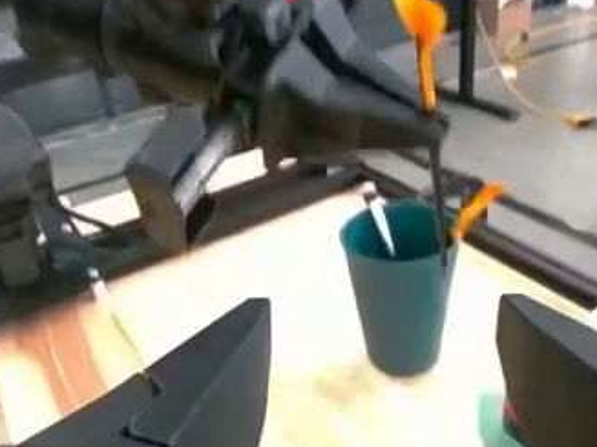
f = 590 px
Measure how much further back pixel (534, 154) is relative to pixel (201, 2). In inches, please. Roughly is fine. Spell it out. Ninety-six inches.
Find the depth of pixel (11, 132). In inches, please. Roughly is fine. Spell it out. Nineteen inches.
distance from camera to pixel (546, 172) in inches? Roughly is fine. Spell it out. Ninety-eight inches.
